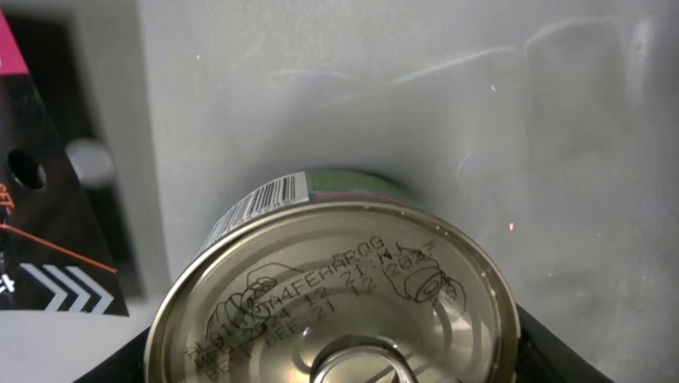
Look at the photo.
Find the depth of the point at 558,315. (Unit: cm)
Looks like 11.0cm.
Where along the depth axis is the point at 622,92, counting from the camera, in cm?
9.3cm, roughly.
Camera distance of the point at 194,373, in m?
0.064m or so.
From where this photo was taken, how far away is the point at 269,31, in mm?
85mm, roughly.
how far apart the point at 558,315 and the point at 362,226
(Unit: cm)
~8.7cm
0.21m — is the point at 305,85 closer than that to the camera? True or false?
True.
